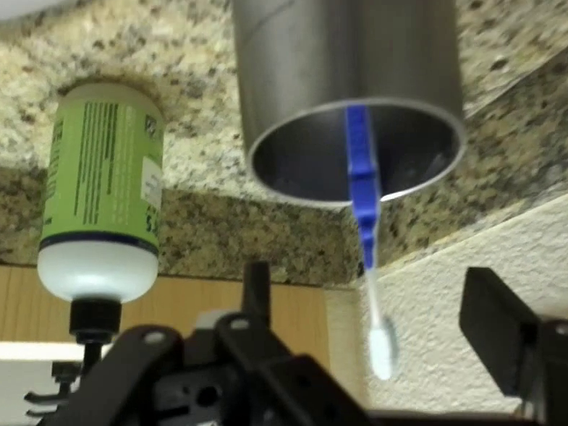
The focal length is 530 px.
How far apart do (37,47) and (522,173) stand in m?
0.293

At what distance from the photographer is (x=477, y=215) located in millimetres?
361

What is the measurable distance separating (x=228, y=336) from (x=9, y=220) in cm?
33.6

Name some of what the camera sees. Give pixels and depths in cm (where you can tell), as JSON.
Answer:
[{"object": "metal holder", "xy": [305, 57], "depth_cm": 17.5}, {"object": "toothbrush", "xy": [365, 186]}]

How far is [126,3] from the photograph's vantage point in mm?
263

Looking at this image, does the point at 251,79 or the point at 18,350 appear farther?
the point at 18,350

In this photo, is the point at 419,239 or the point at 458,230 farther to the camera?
the point at 419,239

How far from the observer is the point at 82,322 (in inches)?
11.07

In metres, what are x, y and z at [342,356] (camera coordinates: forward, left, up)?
(0.473, -0.053, -0.129)

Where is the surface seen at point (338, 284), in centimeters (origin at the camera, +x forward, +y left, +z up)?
(48.9, -5.0, -6.6)

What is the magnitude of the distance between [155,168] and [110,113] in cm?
4.0

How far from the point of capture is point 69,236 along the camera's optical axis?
27.9 centimetres

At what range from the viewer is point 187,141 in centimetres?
38.7

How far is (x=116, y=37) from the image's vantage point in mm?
284

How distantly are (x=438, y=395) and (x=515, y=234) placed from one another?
136mm

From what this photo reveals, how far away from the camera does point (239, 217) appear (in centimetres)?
47.5

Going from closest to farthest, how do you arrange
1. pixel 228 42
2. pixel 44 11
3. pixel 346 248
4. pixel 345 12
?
1. pixel 345 12
2. pixel 44 11
3. pixel 228 42
4. pixel 346 248

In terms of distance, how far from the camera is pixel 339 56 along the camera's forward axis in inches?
6.75
